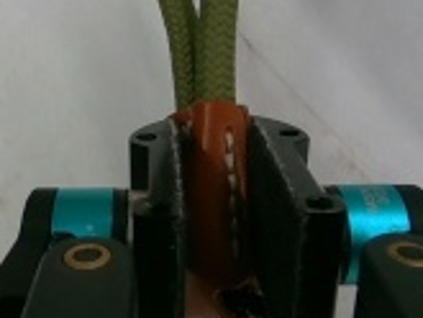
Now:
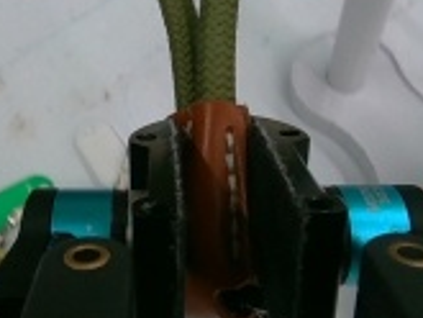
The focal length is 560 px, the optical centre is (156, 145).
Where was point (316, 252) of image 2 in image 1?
on the gripper
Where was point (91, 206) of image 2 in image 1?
on the gripper
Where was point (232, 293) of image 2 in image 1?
on the gripper
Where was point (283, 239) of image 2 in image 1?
on the gripper
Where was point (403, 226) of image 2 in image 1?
on the gripper
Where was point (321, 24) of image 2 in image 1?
out of view
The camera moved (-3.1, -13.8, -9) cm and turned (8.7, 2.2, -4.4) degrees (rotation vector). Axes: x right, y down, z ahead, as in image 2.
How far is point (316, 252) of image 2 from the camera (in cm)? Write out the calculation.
Match in image 1: it moves with the camera, so can't triangulate
Depth ≈ 7.6 cm
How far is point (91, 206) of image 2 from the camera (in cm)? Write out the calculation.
Match in image 1: it moves with the camera, so can't triangulate
Depth ≈ 8.5 cm
